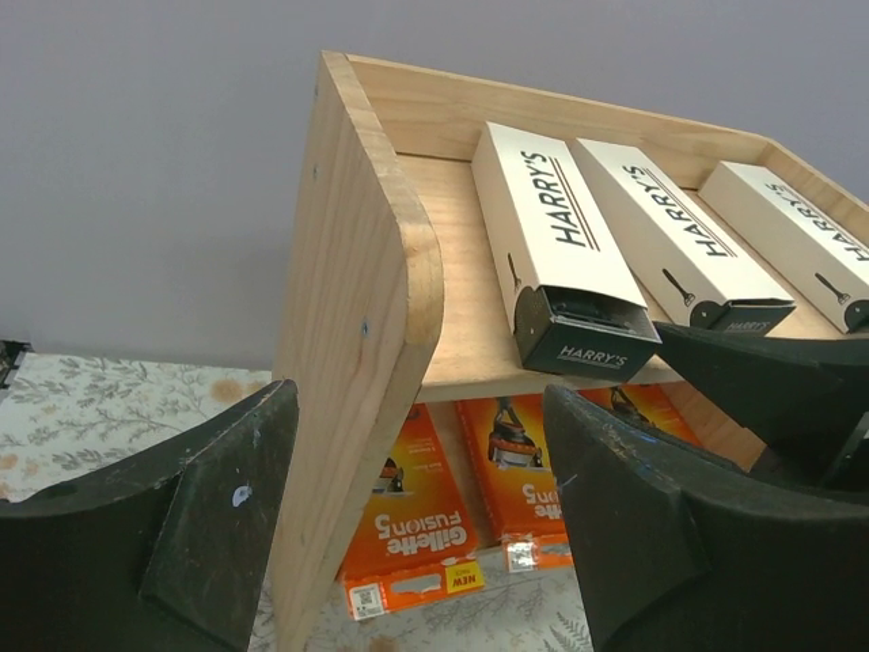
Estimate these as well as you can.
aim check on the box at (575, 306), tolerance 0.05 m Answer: no
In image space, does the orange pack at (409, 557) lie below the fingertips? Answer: Yes.
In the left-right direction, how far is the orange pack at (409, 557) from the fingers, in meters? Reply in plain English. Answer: 0.009 m left, more or less.
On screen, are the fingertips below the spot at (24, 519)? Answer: No.
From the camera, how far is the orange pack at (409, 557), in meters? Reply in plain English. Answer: That's 0.358 m.
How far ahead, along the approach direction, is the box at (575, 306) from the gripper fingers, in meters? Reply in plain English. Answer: 0.081 m or so.
